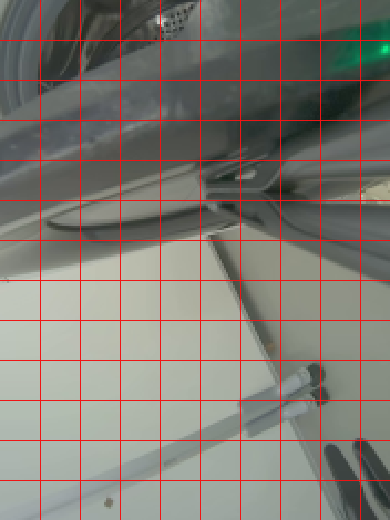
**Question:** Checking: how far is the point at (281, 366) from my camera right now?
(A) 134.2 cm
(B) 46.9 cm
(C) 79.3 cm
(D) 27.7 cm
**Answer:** A

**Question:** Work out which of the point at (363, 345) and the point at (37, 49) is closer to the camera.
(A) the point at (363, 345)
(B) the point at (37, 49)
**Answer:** B

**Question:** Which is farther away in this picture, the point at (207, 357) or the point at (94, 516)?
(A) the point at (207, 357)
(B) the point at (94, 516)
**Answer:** A

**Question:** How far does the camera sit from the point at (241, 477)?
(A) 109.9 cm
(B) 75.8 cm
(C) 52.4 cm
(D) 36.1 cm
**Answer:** A

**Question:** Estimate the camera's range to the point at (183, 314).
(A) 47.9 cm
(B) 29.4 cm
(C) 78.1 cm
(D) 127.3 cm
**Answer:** D

